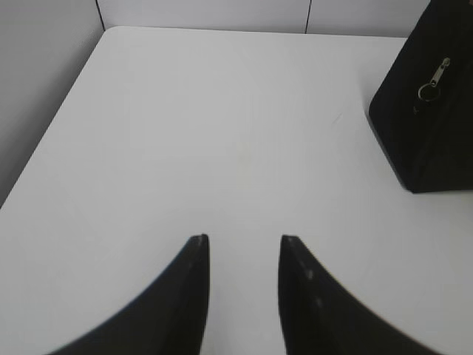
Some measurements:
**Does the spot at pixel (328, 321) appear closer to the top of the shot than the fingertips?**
no

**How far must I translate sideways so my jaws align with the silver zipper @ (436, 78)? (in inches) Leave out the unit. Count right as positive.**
8.1

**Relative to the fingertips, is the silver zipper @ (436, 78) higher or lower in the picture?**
higher

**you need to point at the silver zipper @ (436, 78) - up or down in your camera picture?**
up

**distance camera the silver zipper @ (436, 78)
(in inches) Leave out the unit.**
15.1

